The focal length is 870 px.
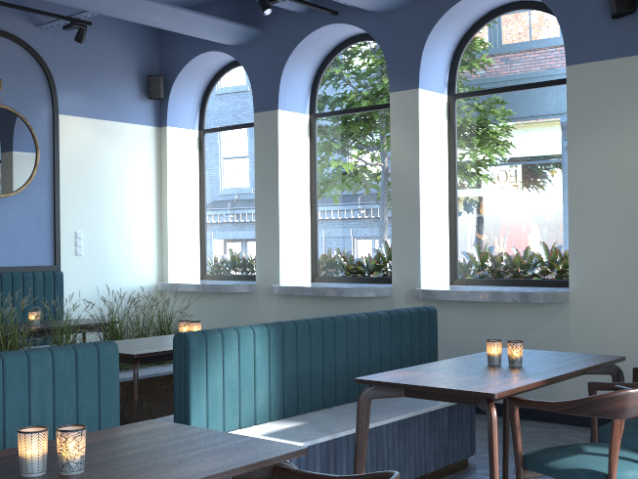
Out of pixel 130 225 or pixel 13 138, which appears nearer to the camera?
pixel 13 138

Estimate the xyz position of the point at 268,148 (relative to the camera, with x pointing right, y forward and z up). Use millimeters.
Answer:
(-495, 8423, 888)

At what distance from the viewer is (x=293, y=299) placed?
8219 millimetres

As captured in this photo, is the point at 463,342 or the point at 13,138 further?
the point at 13,138

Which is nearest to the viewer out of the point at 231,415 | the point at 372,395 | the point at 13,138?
the point at 372,395

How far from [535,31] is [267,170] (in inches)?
110

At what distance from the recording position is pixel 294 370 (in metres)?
4.58

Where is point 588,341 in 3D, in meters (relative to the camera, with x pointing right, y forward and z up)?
(1.98, 6.42, -0.75)

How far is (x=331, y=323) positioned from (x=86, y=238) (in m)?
4.54

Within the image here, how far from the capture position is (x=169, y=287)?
8877 millimetres

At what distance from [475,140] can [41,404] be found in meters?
5.07

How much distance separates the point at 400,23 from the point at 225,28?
1732mm

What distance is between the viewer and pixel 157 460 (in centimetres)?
239

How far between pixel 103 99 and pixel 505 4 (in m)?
4.10

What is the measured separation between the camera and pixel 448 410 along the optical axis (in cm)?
503

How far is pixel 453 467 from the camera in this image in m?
5.13

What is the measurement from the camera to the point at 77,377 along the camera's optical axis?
3527mm

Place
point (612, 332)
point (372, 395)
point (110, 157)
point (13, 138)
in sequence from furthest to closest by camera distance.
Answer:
1. point (110, 157)
2. point (13, 138)
3. point (612, 332)
4. point (372, 395)

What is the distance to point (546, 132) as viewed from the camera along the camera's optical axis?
7.15 metres

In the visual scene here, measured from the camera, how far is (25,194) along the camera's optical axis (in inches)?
320

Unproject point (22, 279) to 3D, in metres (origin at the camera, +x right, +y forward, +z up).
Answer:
(-2.76, 8.01, -0.37)

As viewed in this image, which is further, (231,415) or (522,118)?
(522,118)

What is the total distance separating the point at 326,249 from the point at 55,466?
6343 millimetres
